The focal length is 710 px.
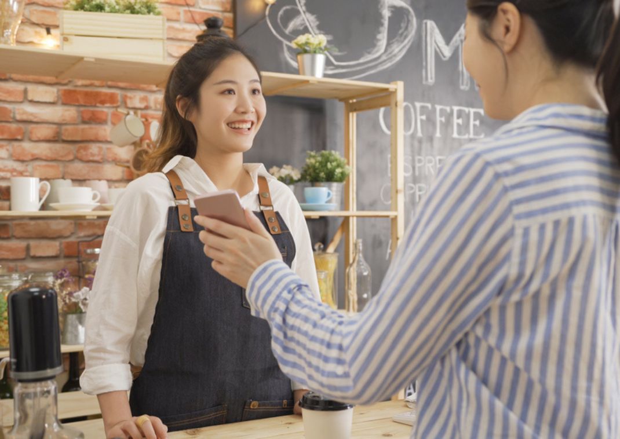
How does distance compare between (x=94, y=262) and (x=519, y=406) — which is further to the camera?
(x=94, y=262)

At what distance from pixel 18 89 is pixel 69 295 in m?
0.88

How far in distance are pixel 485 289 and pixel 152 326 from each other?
1.20 metres

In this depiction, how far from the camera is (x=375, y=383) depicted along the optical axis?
841mm

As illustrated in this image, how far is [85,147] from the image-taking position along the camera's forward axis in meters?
2.96

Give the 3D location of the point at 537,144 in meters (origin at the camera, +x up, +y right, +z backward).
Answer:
(0.09, 0.26, -0.81)

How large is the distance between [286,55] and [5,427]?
2.31 m

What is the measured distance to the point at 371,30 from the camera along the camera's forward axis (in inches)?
142

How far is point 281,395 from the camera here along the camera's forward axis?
6.23ft

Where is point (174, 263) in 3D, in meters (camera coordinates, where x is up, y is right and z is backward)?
(-0.11, -0.35, -1.81)

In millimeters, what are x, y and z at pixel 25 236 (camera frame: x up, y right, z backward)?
(-69, -1147, -2848)

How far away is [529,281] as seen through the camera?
2.58ft

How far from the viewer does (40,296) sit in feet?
2.74

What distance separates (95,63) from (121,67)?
0.11 m

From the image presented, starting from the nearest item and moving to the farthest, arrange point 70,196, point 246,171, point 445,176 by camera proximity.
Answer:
point 445,176, point 246,171, point 70,196

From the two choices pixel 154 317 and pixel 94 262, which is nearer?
pixel 154 317

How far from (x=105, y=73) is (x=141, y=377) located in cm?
144

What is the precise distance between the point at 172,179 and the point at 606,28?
1278 millimetres

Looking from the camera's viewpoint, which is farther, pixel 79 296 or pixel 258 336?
pixel 79 296

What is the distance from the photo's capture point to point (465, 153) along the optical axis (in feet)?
2.65

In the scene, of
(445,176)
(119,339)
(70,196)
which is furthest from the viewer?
(70,196)

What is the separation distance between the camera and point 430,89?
3.82 metres

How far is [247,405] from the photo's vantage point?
1841 mm
